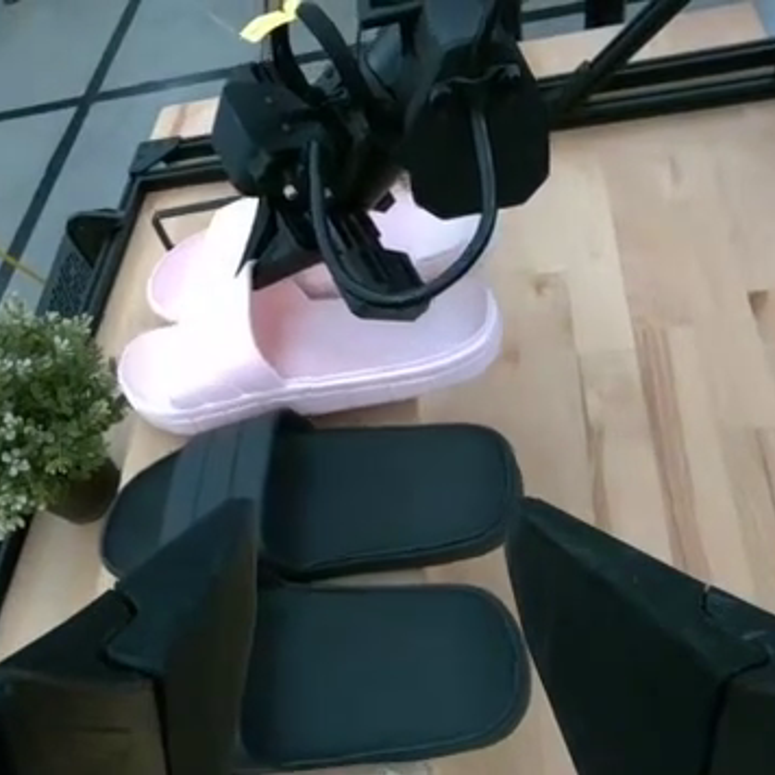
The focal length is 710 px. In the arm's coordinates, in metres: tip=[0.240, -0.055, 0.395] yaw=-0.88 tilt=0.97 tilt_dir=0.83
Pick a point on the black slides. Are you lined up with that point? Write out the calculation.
Black slides: at (351, 562)
Where the gripper would land if lowered straight down: (454, 756)
Offset right in the picture ≈ -0.043 m
Offset up in the picture ≈ 0.093 m
Picture right, in the arm's axes = (cos(yaw), sin(yaw)) = (cos(-0.88), sin(-0.88)) = (0.637, -0.771)
Picture up, in the arm's axes = (-sin(yaw), cos(yaw)) = (0.771, 0.637)
Move = offset right · picture right + offset up · picture up = -0.043 · (0.637, -0.771) + 0.093 · (0.771, 0.637) = (0.044, 0.092) m
Target = tip + move = (0.240, -0.055) + (0.044, 0.092) = (0.284, 0.037) m
Length of the move = √(0.044² + 0.092²) = 0.102 m
Lined up (within 0.02 m)? 0.102 ≥ 0.02, so no
